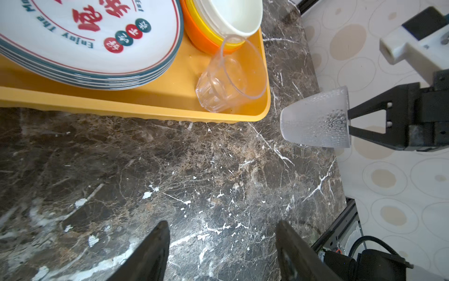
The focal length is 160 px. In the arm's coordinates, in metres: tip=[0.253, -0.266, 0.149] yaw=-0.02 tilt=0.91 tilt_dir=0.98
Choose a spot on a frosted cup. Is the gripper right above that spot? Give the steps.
Frosted cup: at (315, 123)
Where the gripper would land: (158, 206)
Offset right in the picture ~ 0.142 m
Offset up in the picture ~ 0.094 m
Picture right, in the arm's axes = (cos(yaw), sin(yaw)) = (cos(-0.02), sin(-0.02)) = (1.000, -0.020)
Picture up, in the arm's axes = (-sin(yaw), cos(yaw)) = (0.020, 1.000)
Move = offset right * picture right + offset up * picture up = 0.142 * (1.000, -0.020) + 0.094 * (0.020, 1.000) = (0.144, 0.091) m
Goal = tip + move = (0.253, -0.266) + (0.144, 0.091) = (0.397, -0.175) m
Distance to move = sqrt(0.144**2 + 0.091**2) = 0.170 m
Lined up (within 0.02 m)? 0.170 >= 0.02, so no
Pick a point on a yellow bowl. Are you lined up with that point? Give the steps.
Yellow bowl: at (206, 30)
Where the gripper would land: (158, 206)
Offset right in the picture ~ 0.024 m
Offset up in the picture ~ 0.217 m
Picture right, in the arm's axes = (cos(yaw), sin(yaw)) = (cos(-0.02), sin(-0.02)) = (1.000, -0.020)
Picture up, in the arm's axes = (-sin(yaw), cos(yaw)) = (0.020, 1.000)
Move = offset right * picture right + offset up * picture up = 0.024 * (1.000, -0.020) + 0.217 * (0.020, 1.000) = (0.028, 0.217) m
Goal = tip + move = (0.253, -0.266) + (0.028, 0.217) = (0.281, -0.049) m
Distance to move = sqrt(0.028**2 + 0.217**2) = 0.219 m
Lined up (within 0.02 m)? 0.219 >= 0.02, so no
